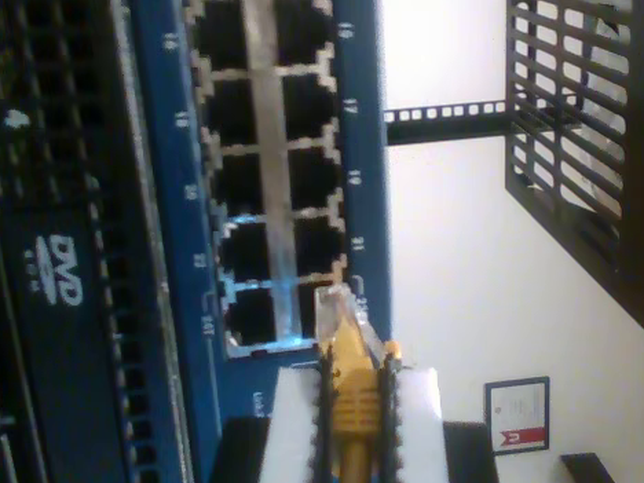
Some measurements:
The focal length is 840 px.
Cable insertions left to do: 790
Operator: distance camera the spot at [560, 98]
Robot: About 476 mm.
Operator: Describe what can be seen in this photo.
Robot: A gripper holds a yellow cable with a clear plug next to the numbered ports of a blue network switch. A black device with a DVD logo is on the left. On the right are a white wall with a framed document and a black slotted panel.
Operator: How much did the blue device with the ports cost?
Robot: Can't tell from the photo
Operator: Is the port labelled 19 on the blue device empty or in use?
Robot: Empty
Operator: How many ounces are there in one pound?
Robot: There are 16 ounces in one pound.
Operator: the depth at the spot at [538, 300]?
Robot: About 3025 mm.
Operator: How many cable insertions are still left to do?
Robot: 790 insertions
Operator: Can you estimate how far the spot at [346, 58] is from the switch seen at [369, 87]?
Robot: About 7 mm.
Operator: Checking: how far is the switch seen at [369, 87] from my camera right now?
Robot: About 156 mm.
